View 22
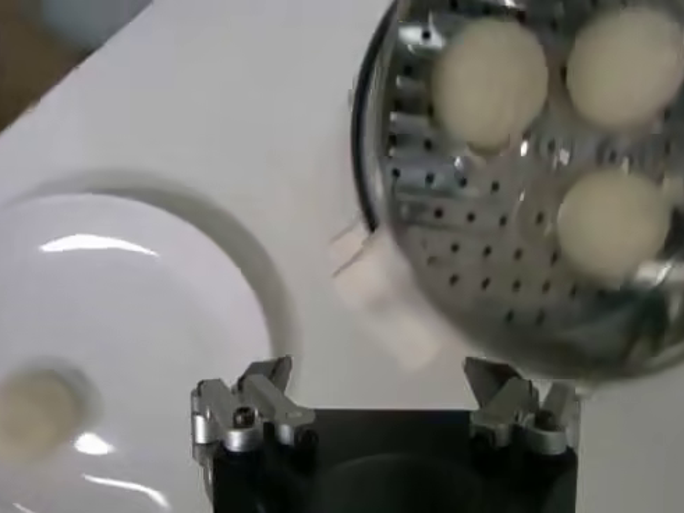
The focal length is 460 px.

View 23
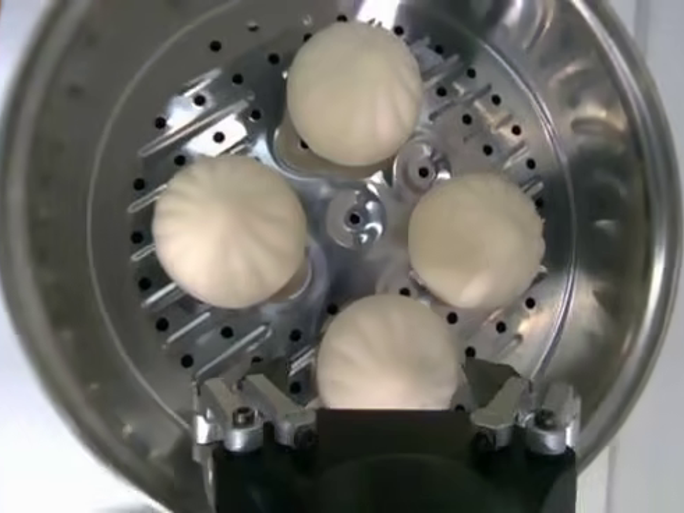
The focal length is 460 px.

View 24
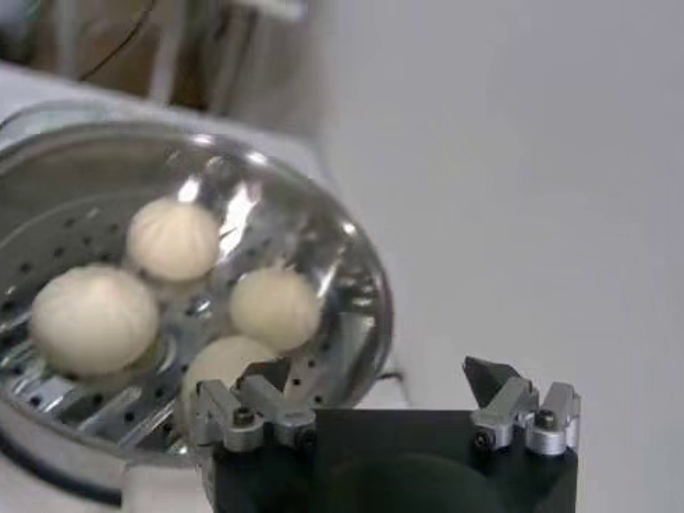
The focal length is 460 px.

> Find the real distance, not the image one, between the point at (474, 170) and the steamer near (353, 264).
24cm
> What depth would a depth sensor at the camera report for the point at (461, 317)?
54cm
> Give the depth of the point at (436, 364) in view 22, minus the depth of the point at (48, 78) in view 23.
30cm
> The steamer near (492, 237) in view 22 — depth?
33cm
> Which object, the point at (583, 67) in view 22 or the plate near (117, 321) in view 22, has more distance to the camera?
the plate near (117, 321) in view 22
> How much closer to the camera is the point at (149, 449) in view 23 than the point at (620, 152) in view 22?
14cm
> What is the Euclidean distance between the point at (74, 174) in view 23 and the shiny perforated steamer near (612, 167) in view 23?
27cm
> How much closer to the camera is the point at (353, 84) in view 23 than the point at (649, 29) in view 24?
15cm
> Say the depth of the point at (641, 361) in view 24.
36cm
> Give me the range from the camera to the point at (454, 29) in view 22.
31cm
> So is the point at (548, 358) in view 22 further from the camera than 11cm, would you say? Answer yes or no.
yes
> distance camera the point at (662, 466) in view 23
42cm
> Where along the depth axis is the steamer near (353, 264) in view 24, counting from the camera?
40cm
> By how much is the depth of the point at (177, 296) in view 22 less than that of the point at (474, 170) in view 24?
10cm
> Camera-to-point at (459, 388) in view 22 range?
50cm
